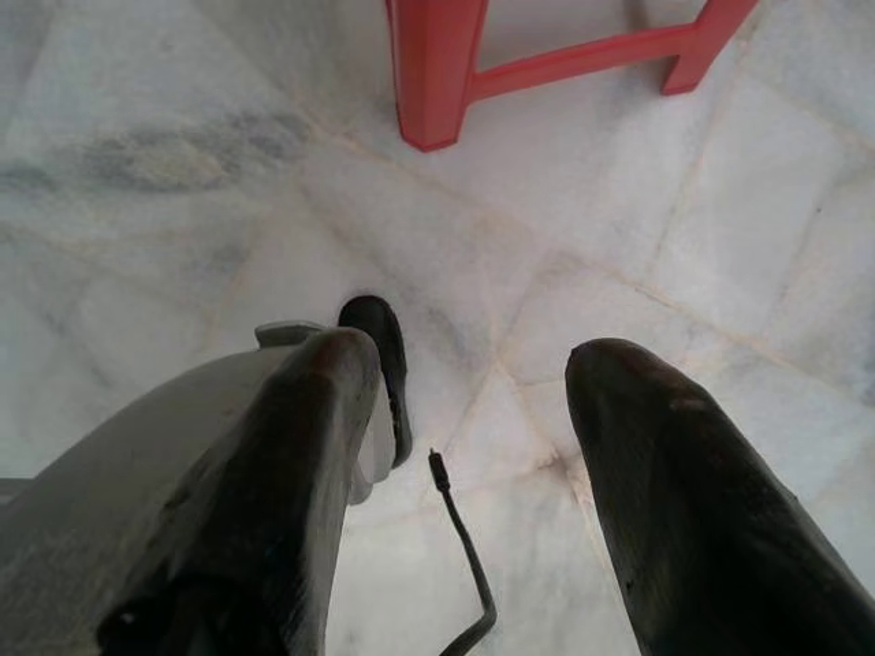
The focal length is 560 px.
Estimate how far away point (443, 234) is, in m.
0.62
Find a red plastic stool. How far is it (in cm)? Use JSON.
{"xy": [435, 33], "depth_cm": 39.5}
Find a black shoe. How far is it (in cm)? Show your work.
Location: (365, 313)
Edge pixels: (359, 297), (412, 439)
Size in pixels = sqrt((412 - 359)^2 + (439 - 297)^2) = 152 px
Physical size: about 17.6 cm
Depth = focal length * physical size / size in pixels = 560 * 17.6 / 152 = 64.8 cm
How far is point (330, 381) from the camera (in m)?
0.08
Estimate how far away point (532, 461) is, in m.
0.64
